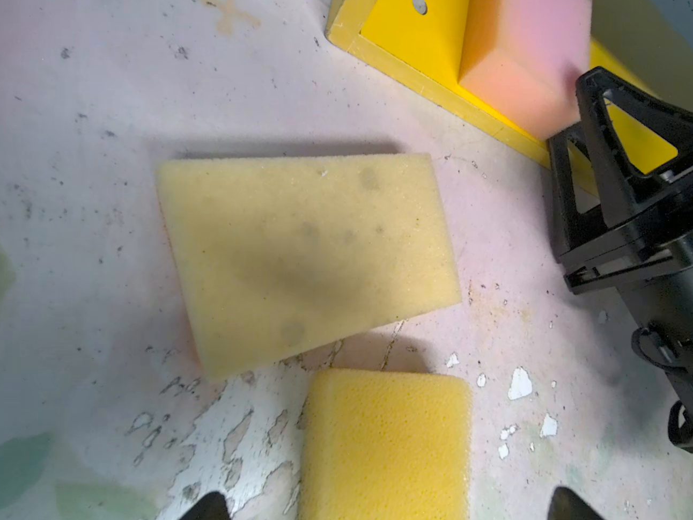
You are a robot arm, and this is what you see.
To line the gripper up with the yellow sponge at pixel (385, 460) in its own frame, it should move 2 millimetres to the right and 29 millimetres down.
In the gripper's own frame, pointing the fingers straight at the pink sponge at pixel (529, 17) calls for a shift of 77 millimetres to the right and 124 millimetres up.
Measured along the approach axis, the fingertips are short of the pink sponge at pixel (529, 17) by 165 millimetres.
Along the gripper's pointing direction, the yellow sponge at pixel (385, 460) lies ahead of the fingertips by 38 millimetres.
